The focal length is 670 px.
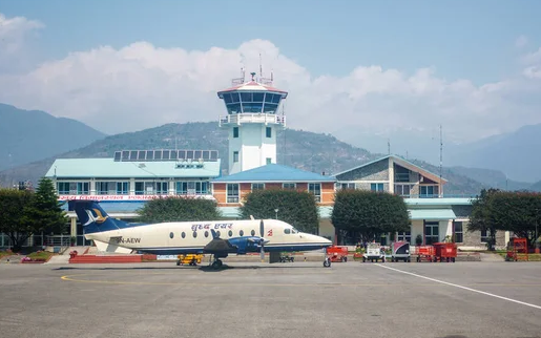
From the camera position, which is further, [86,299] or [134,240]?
[134,240]

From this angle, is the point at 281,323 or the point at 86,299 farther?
the point at 86,299

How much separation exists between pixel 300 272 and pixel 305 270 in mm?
2167

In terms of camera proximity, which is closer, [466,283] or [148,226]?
[466,283]

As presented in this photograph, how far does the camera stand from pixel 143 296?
3080 centimetres

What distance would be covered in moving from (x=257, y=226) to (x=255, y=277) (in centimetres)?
864

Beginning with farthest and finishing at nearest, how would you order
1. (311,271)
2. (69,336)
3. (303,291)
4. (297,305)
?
(311,271), (303,291), (297,305), (69,336)

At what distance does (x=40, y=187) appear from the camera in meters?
76.5

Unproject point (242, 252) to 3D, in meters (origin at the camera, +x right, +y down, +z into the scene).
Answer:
(-2.08, 6.12, 49.05)

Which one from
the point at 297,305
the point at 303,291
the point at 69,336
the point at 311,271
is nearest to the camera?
the point at 69,336

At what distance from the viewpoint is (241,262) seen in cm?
5886

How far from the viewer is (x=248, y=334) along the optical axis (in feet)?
65.1

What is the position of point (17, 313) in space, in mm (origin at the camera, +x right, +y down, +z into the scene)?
(-9302, 5309, 24649)

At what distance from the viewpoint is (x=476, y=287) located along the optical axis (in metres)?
34.3

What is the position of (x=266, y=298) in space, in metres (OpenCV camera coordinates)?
(-0.18, 5.66, 29.21)

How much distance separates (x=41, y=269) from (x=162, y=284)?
17821 mm

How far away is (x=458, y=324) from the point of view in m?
21.5

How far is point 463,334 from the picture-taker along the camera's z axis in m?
19.7

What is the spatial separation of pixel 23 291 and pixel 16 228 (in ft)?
143

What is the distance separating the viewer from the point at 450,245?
6039 cm

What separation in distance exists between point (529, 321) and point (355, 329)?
6185 millimetres

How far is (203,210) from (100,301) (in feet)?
161

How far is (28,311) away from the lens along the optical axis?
25242 mm
